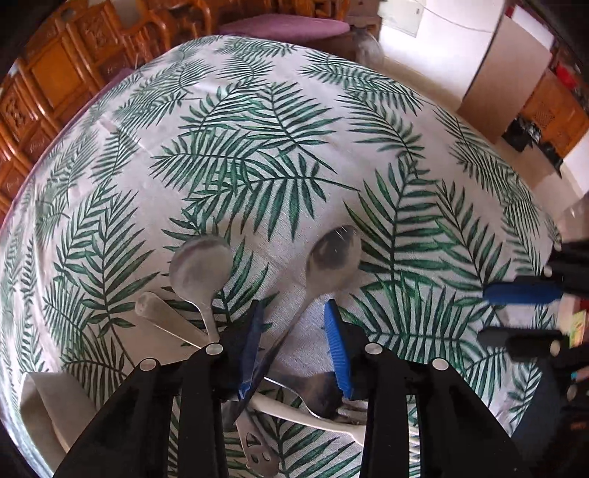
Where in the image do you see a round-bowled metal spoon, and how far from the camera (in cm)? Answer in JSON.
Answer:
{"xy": [201, 268], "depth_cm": 12.8}

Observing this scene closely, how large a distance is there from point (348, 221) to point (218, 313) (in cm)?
10.2

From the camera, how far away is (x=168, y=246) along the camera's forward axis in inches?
5.61

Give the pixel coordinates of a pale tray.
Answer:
(55, 411)

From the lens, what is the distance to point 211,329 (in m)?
0.11

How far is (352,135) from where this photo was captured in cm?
17.7

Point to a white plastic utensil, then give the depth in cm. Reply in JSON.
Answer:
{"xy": [305, 417], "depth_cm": 10.2}

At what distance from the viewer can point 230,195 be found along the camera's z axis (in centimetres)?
15.6

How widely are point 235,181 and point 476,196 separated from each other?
8.45 inches

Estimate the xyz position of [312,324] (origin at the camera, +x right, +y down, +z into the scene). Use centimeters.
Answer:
(1.1, 4.3, 12.6)

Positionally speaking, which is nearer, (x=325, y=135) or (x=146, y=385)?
(x=146, y=385)

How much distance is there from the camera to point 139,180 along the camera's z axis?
164 mm

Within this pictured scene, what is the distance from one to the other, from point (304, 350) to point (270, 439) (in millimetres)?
64

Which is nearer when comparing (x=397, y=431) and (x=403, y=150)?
(x=397, y=431)

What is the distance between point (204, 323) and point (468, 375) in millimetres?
183

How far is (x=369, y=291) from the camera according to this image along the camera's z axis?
132 mm

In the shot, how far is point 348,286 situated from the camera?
0.13m

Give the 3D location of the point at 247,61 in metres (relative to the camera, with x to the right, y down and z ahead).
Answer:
(-0.068, -0.275, 0.240)

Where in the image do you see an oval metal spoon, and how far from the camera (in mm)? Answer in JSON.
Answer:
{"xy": [332, 257], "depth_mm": 138}

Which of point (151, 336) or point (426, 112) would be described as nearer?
point (151, 336)

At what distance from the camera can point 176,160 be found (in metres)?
0.17
